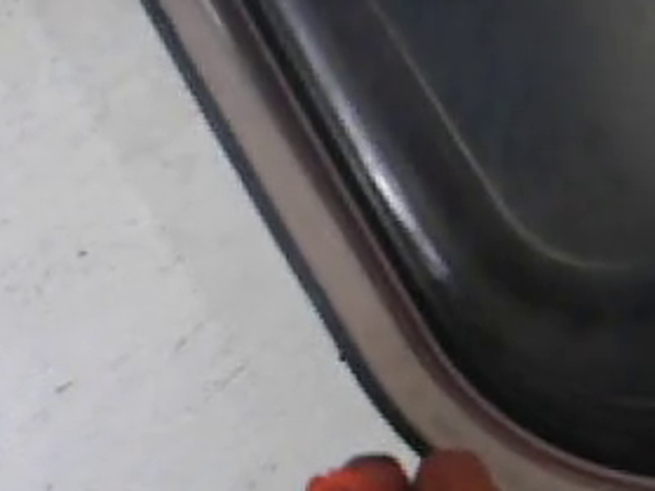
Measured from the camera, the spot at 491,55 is 194 mm away.
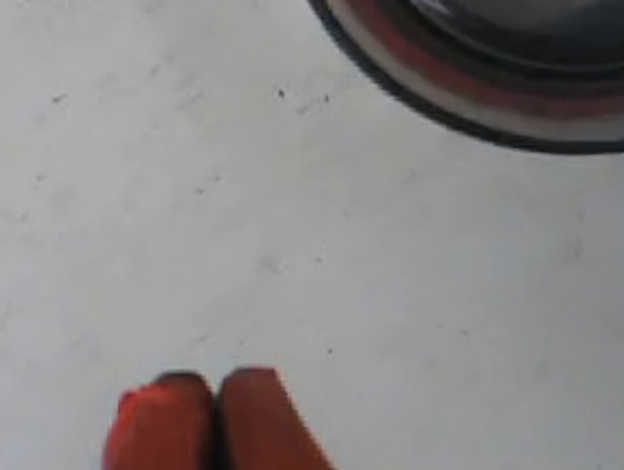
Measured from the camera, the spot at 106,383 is 233 mm away.
